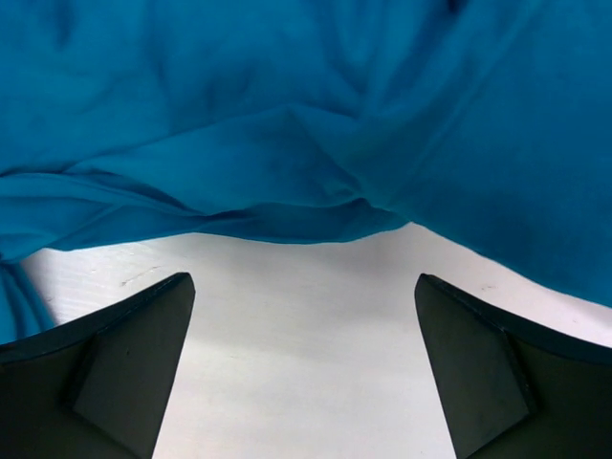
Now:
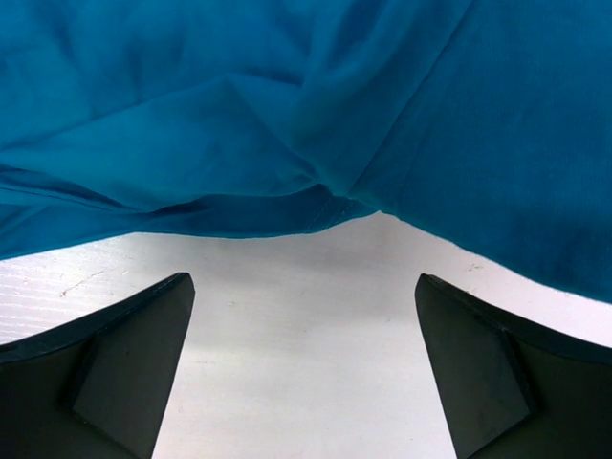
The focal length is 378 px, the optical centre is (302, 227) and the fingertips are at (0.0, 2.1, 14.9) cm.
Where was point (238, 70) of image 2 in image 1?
[298, 101]
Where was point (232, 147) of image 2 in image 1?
[288, 166]
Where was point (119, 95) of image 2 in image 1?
[195, 116]
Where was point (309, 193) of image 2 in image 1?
[347, 206]
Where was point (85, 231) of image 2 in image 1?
[151, 229]
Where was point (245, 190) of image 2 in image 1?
[294, 202]
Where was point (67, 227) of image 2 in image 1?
[139, 224]
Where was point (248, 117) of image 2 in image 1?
[303, 141]
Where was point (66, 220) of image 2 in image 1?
[139, 218]
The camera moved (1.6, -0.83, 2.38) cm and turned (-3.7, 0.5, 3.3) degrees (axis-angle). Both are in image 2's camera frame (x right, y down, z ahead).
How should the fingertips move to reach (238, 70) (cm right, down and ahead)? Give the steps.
In image 1: (298, 101)
Lens distortion: small
With the camera's turn undone = (298, 101) rotated by (3.7, -0.5, -3.3) degrees = (286, 74)
Parallax in x = 286 - 238 = 48 px
Pixels from centre = 286 - 302 = -16 px
Depth = (focal length * move right - pixels from centre * move ahead) / parallax = (378 * 1.6 - (-16) * 2.38) / 48 = (604.8 - (-38.08)) / 48 = 642.88 / 48 = 13.4 cm
Right of the camera = (x - centre x) * depth / focal length = (238 - 302) * 13.4 / 378 = -2.3 cm
Down from the camera = (y - centre y) * depth / focal length = (70 - 227) * 13.4 / 378 = -5.6 cm
Offset = (right, down, depth) - fingertips = (-2.3, -5.6, 13.4) - (0.0, 2.1, 14.9) = (-2.3, -7.7, -1.5) cm
Between the fingers? no
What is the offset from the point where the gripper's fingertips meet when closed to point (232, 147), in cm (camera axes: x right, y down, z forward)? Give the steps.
In image 1: (288, 166)
Lens distortion: small
With the camera's turn undone = (288, 166) rotated by (3.7, -0.5, -3.3) degrees = (280, 142)
Parallax in x = 280 - 232 = 48 px
Pixels from centre = 280 - 302 = -22 px
Depth = (focal length * move right - pixels from centre * move ahead) / parallax = (378 * 1.6 - (-22) * 2.38) / 48 = (604.8 - (-52.36)) / 48 = 657.16 / 48 = 13.7 cm
Right of the camera = (x - centre x) * depth / focal length = (232 - 302) * 13.7 / 378 = -2.5 cm
Down from the camera = (y - centre y) * depth / focal length = (147 - 227) * 13.7 / 378 = -2.9 cm
Offset = (right, down, depth) - fingertips = (-2.5, -2.9, 13.7) - (0.0, 2.1, 14.9) = (-2.5, -5.0, -1.2) cm
Between the fingers? no
